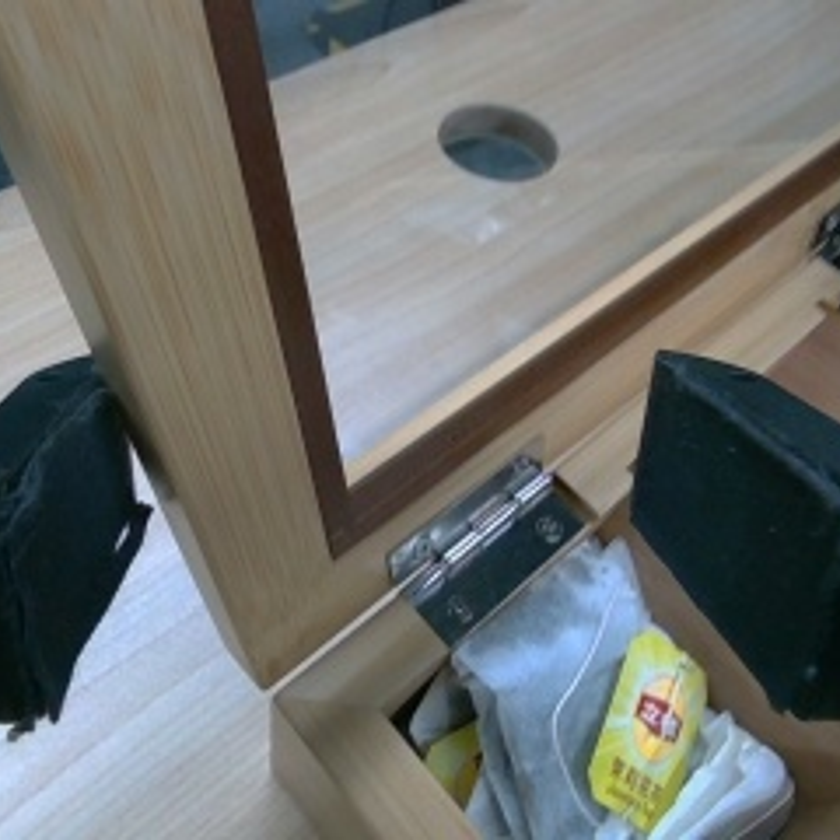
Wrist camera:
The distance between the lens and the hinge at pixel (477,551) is thirteen centimetres.
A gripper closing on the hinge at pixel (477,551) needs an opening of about two centimetres.
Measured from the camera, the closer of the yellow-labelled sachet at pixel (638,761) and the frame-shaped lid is the frame-shaped lid.
